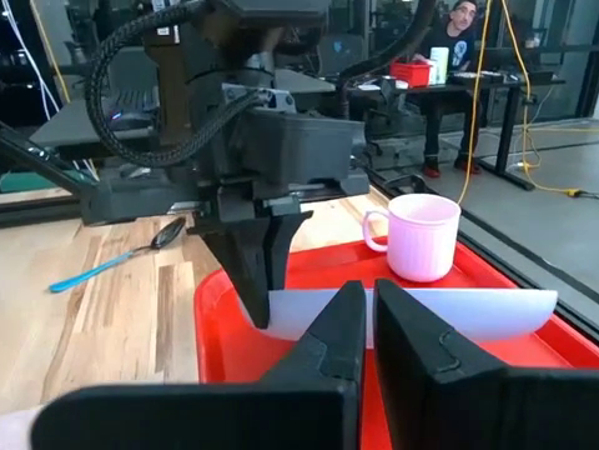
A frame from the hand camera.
Point (x=517, y=214) sits 2.94 metres from the camera.
The extra depth of point (x=573, y=86) over point (x=521, y=168) is 1.10 metres.
Seen from the camera, point (x=593, y=273) lies at a depth of 2.19 metres.
For point (x=200, y=81) versus point (x=398, y=274), the deeper object is point (x=398, y=274).
The distance between the camera and point (x=542, y=126) comes out to 5.00 metres.
Point (x=398, y=274) and point (x=517, y=214) are 2.85 metres apart.
